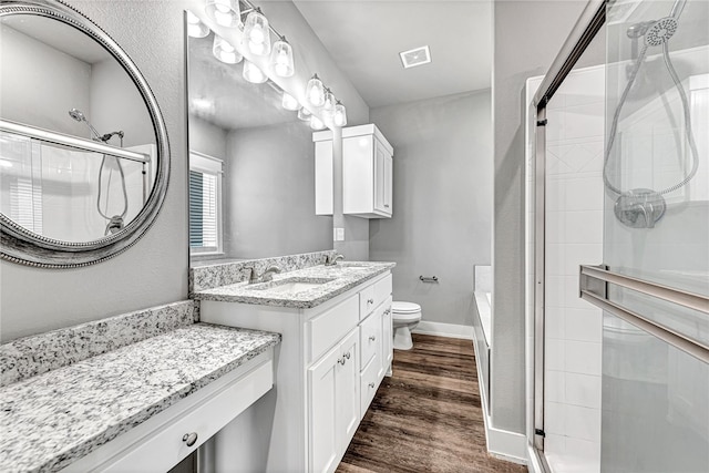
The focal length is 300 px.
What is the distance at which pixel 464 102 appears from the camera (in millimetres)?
3268

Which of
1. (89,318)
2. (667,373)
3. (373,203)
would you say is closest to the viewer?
(667,373)

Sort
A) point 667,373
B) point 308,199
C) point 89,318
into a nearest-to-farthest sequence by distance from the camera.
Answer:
point 667,373, point 89,318, point 308,199

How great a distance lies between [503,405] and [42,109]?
220 cm

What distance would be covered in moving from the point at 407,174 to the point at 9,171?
10.4ft

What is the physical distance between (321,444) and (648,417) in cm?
106

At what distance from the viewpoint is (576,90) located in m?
1.39

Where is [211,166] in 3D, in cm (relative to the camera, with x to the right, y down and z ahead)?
(-67, -32, 139)

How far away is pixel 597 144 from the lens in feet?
4.57

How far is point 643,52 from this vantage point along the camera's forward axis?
0.77 metres

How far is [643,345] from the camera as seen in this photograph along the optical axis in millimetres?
777

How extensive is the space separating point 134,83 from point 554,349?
6.82 ft

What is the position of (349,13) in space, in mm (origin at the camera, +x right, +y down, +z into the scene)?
(-36, -1608, 2164)

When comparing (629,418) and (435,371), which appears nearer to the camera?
(629,418)

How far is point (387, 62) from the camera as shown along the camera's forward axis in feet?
8.97

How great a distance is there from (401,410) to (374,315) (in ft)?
2.06

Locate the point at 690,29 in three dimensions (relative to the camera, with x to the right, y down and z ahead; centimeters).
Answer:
(77, -47, 69)

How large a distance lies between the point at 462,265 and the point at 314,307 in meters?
2.53

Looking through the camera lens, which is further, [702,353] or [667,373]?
[667,373]

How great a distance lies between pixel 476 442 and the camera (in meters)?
1.65

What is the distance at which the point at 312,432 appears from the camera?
3.71ft

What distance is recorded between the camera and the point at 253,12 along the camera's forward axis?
147 centimetres

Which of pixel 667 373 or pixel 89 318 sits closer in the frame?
pixel 667 373
